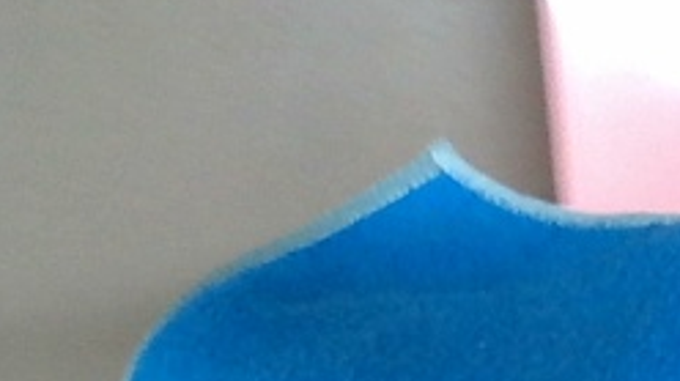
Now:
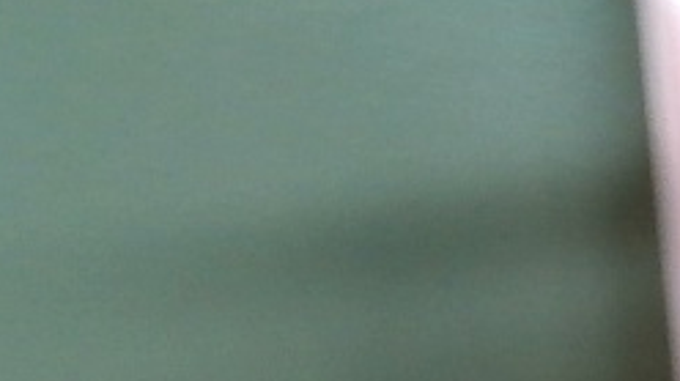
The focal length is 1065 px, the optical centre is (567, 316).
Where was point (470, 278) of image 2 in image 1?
hidden
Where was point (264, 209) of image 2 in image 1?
[215, 152]
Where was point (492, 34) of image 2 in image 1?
[413, 8]
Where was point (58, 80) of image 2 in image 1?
[33, 36]
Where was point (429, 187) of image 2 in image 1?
[358, 135]
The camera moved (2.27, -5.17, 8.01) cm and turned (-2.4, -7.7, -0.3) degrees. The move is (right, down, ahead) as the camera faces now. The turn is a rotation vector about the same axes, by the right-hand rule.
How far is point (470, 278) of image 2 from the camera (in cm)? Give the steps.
Match in image 1: hidden, so can't triangulate
Depth by eye ≈ 39.5 cm
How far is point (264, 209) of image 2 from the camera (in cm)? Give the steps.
Match in image 1: (215, 152)
Lens distortion: small
Without the rotation = (215, 152) rotated by (2.4, 7.7, 0.3) degrees = (367, 111)
Parallax in x = 367 - 264 = 103 px
Pixels from centre = 367 - 567 = -200 px
Depth = (focal length × move right - pixels from centre × move ahead) / parallax = (1065 × 2.27 - (-200) × 8.01) / 103 = (2417.55 - (-1602)) / 103 = 4019.55 / 103 = 39.0 cm
